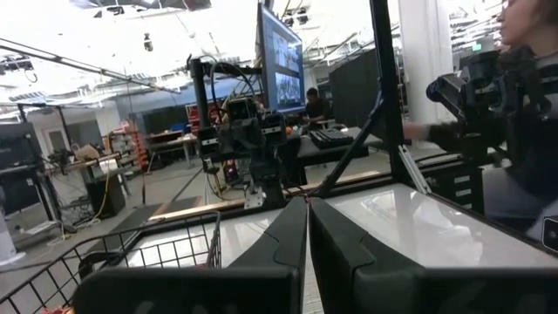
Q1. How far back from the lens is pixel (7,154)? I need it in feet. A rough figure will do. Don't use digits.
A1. ten feet

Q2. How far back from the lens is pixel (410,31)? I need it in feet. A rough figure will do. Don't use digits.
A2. nine feet

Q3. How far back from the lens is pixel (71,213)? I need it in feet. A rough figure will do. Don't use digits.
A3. ten feet

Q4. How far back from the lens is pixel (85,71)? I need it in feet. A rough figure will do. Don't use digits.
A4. thirteen feet

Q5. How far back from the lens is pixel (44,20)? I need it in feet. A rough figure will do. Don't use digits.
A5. twelve feet

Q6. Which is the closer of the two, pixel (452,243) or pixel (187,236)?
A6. pixel (452,243)

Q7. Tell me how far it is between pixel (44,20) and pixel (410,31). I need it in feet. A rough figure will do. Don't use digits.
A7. fifteen feet

